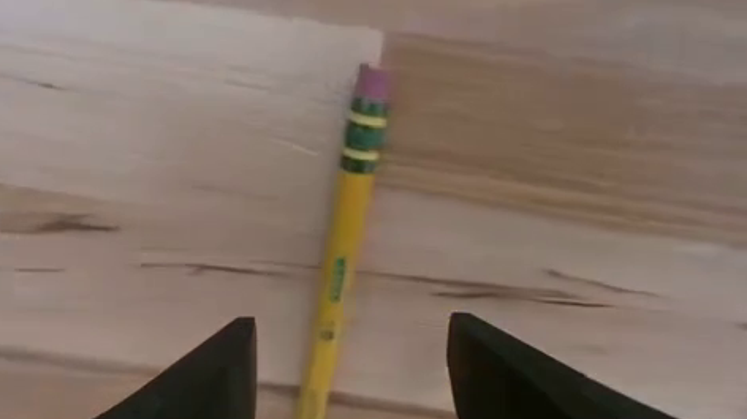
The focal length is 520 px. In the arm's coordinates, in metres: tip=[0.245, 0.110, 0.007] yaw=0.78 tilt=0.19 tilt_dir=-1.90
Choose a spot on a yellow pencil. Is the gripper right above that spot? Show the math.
Yellow pencil: at (336, 271)
Going straight down, the gripper lands at: (357, 301)
Gap right in the image ≈ -0.004 m
Gap up in the image ≈ 0.010 m
Image right, in the arm's axes = (cos(yaw), sin(yaw)) = (cos(0.78), sin(0.78)) = (0.711, 0.703)
Image up, in the arm's axes = (-sin(yaw), cos(yaw)) = (-0.703, 0.711)
Move = gap right × image right + gap up × image up = -0.004 × (0.711, 0.703) + 0.010 × (-0.703, 0.711) = (-0.010, 0.004) m
Target = tip + move = (0.245, 0.110) + (-0.010, 0.004) = (0.235, 0.114) m
Length of the move = √((-0.010)² + 0.004²) = 0.011 m
Lined up (within 0.02 m)? 0.011 < 0.02, so yes
